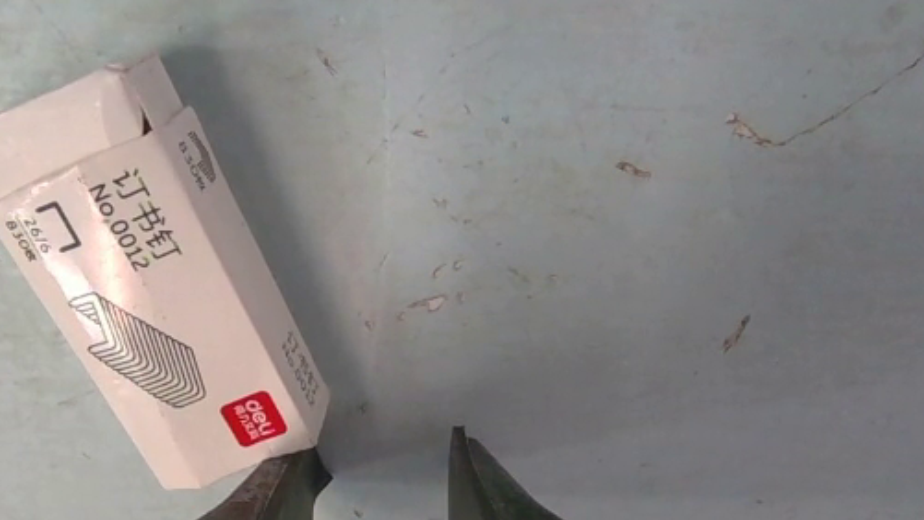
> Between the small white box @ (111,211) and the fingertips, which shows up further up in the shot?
The small white box @ (111,211).
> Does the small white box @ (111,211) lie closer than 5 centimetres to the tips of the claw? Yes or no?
No.
